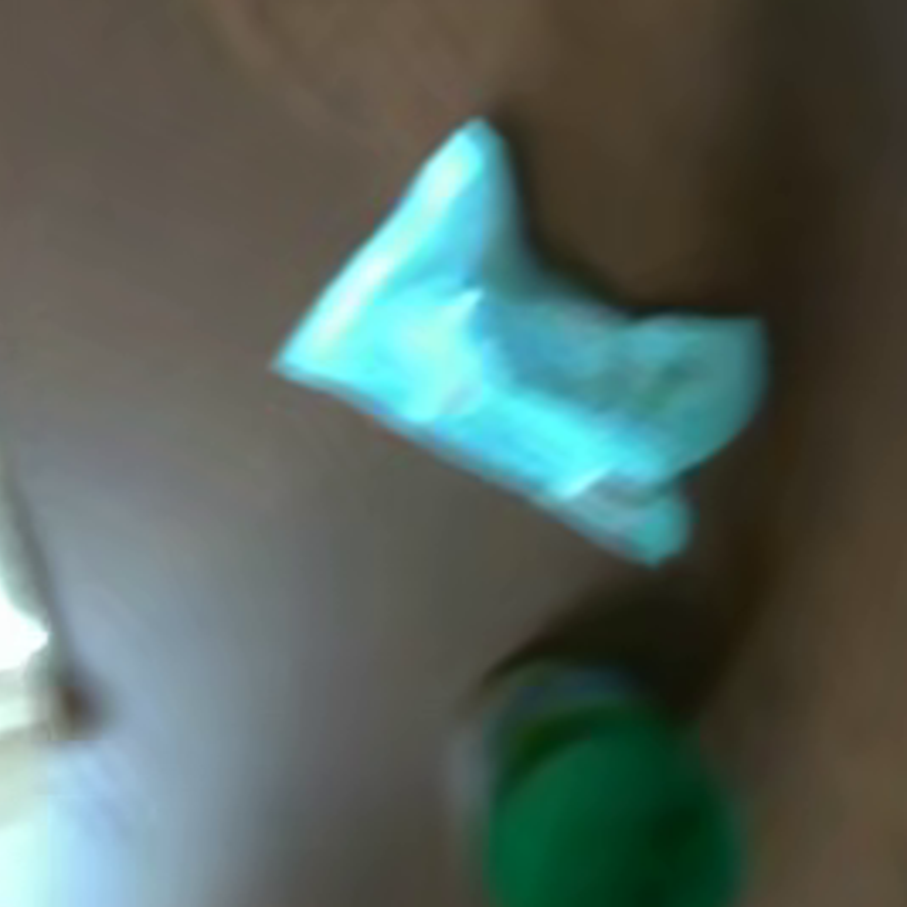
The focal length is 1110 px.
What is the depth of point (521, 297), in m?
0.338
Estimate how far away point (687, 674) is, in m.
0.367
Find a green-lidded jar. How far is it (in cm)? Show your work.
Location: (606, 823)
Edge pixels: (483, 872), (705, 761)
Size in pixels = √((705 − 483)² + (872 − 761)²) = 248 px
True size ≈ 6.3 cm
Depth = focal length × true size ÷ size in pixels = 1110 × 6.3 ÷ 248 = 28.2 cm
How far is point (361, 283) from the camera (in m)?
0.335
